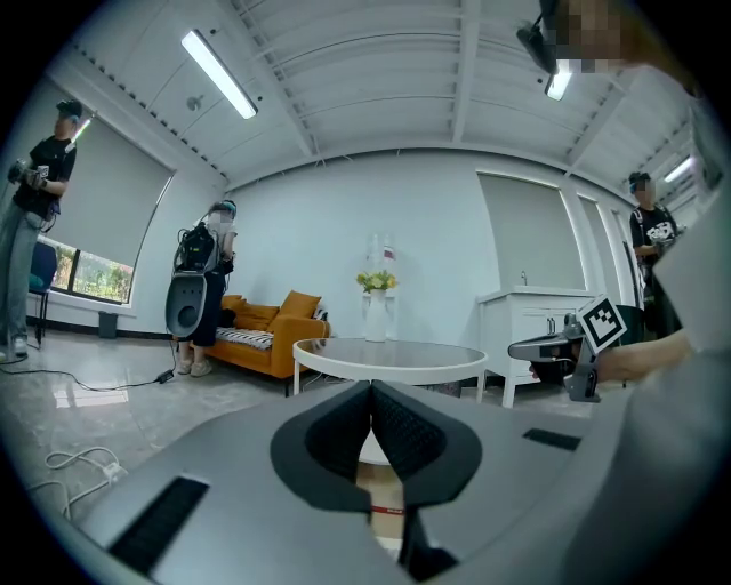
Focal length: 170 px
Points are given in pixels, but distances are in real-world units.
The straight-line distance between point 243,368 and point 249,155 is 9.9 feet.
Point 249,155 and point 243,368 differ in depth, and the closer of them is point 243,368.
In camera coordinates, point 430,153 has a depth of 5.9 feet.
